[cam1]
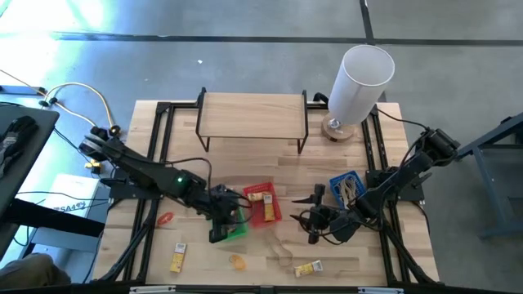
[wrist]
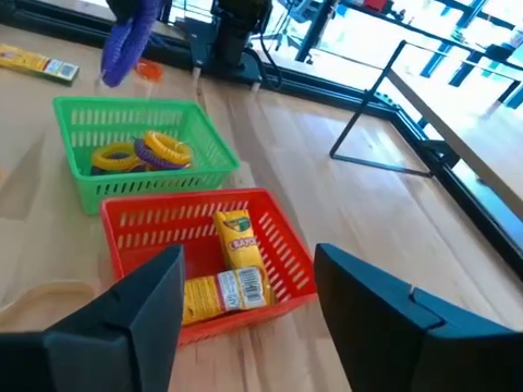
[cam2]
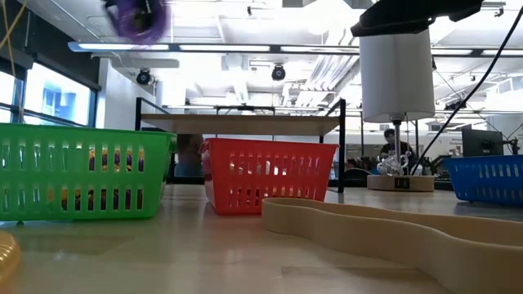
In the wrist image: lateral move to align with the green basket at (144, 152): 0.084 meters to the left
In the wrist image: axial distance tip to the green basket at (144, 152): 0.224 meters
